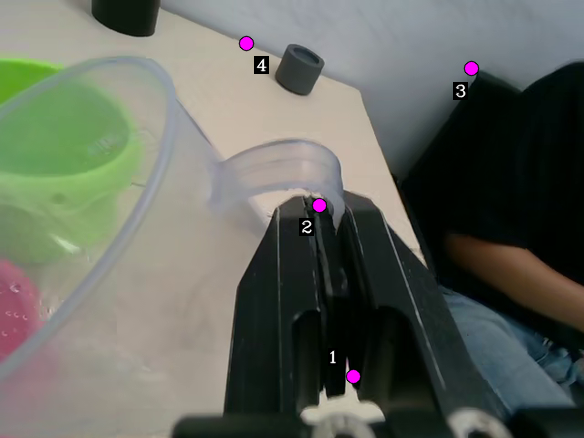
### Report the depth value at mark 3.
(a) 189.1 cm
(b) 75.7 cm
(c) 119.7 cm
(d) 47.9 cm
b

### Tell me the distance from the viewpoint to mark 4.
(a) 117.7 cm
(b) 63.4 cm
b

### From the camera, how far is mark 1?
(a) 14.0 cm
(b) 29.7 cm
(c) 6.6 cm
c

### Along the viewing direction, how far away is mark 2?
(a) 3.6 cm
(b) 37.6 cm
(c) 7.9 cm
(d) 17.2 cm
c

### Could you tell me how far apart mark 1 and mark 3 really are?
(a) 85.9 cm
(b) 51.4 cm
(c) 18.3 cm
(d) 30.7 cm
a

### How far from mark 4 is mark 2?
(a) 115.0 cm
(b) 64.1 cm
b

